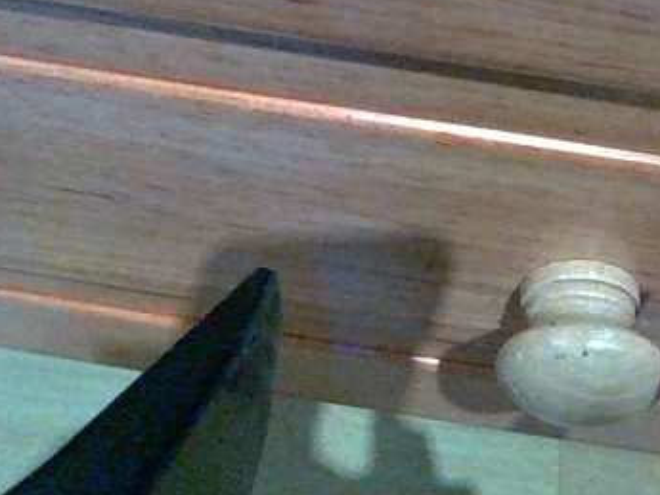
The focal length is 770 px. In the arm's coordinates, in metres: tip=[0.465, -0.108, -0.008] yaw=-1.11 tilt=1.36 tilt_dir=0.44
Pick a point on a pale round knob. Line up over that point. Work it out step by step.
Pale round knob: at (578, 344)
Where the gripper would land: (487, 301)
Gap right in the image ≈ 0.013 m
Gap up in the image ≈ -0.004 m
Image right, in the arm's axes = (cos(yaw), sin(yaw)) = (cos(-1.11), sin(-1.11)) = (0.445, -0.896)
Image up, in the arm's axes = (-sin(yaw), cos(yaw)) = (0.896, 0.445)
Move = gap right × image right + gap up × image up = 0.013 × (0.445, -0.896) + (-0.004) × (0.896, 0.445) = (0.002, -0.013) m
New position = tip + move = (0.465, -0.108) + (0.002, -0.013) = (0.467, -0.121) m
Length of the move = √(0.002² + (-0.013)²) = 0.013 m
Already lined up (within 0.02 m)? 0.013 < 0.02, so yes
